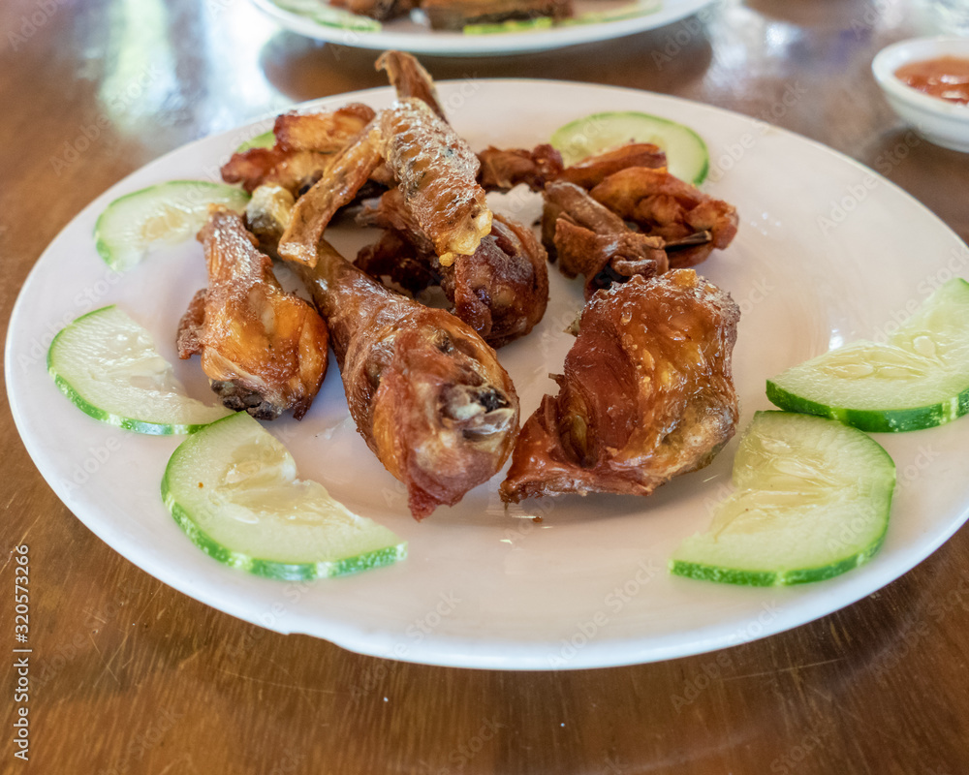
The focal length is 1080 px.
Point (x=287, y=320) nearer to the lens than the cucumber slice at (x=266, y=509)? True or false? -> false
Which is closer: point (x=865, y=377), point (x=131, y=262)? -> point (x=865, y=377)
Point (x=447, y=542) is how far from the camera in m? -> 0.272 meters
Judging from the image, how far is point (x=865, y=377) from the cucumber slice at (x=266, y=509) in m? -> 0.167 meters
